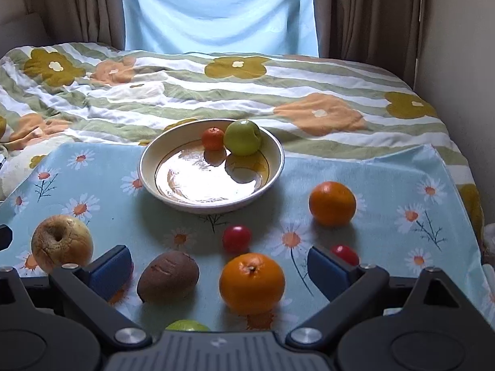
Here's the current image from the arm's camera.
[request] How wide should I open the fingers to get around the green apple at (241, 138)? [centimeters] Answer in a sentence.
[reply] To fit around the green apple at (241, 138), the fingers should spread 5.4 cm.
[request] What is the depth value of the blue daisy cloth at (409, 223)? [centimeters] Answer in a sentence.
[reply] In camera coordinates, the blue daisy cloth at (409, 223) has a depth of 32.9 cm.
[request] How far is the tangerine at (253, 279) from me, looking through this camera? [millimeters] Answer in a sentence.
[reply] Seen from the camera, the tangerine at (253, 279) lies at a depth of 248 mm.
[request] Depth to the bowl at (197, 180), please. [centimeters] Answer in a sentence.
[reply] The range from the camera to the bowl at (197, 180) is 41.3 cm.
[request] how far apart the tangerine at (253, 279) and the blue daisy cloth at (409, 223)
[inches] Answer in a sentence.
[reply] The direct distance between the tangerine at (253, 279) and the blue daisy cloth at (409, 223) works out to 9.2 in.
